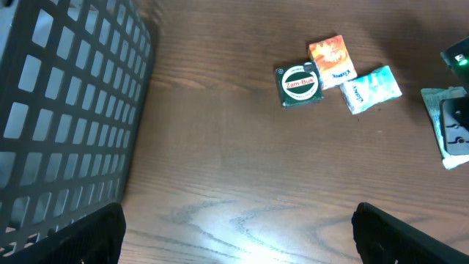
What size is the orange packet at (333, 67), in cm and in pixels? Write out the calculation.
Physical size ≈ 7.5 cm
Edges: (323, 40), (340, 84)
Apparent size = sqrt((340 - 323)^2 + (84 - 40)^2) = 47 px
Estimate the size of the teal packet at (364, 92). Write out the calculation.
Physical size ≈ 7.6 cm
Edges: (346, 100), (394, 80)
Apparent size = sqrt((394 - 346)^2 + (100 - 80)^2) = 52 px
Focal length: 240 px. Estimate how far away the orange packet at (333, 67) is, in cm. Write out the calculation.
Distance from the camera = focal length * physical size / apparent size = 240 * 7.5 / 47 = 38.3 cm
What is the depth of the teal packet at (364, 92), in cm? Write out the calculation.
Distance from the camera = focal length * physical size / apparent size = 240 * 7.6 / 52 = 35.1 cm
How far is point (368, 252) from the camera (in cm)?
8.1
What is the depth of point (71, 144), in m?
0.226
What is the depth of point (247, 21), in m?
0.416
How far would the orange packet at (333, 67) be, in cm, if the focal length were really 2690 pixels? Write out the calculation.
Distance from the camera = focal length * physical size / apparent size = 2690 * 7.5 / 47 = 429.3 cm
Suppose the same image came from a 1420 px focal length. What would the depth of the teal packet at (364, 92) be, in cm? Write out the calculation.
Distance from the camera = focal length * physical size / apparent size = 1420 * 7.6 / 52 = 207.5 cm
